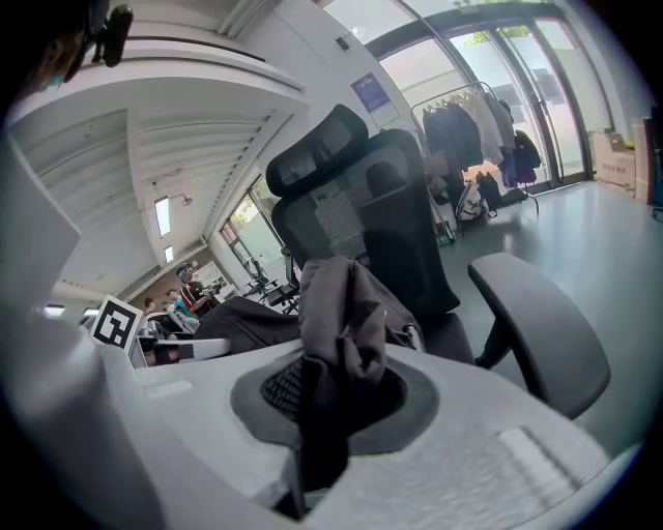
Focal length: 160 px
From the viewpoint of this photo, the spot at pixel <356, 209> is 43.3 cm away.
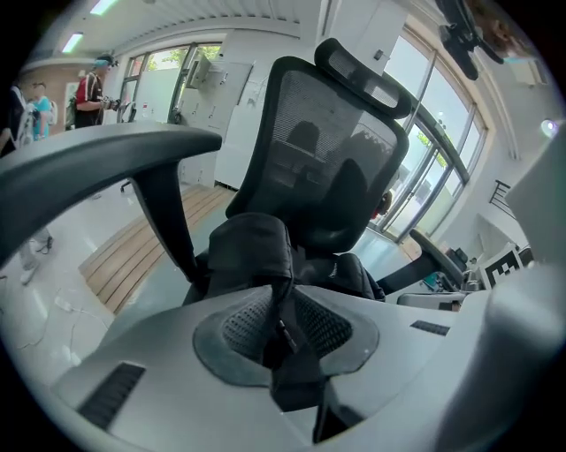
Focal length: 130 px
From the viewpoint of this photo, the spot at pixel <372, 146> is 35.2 cm away.
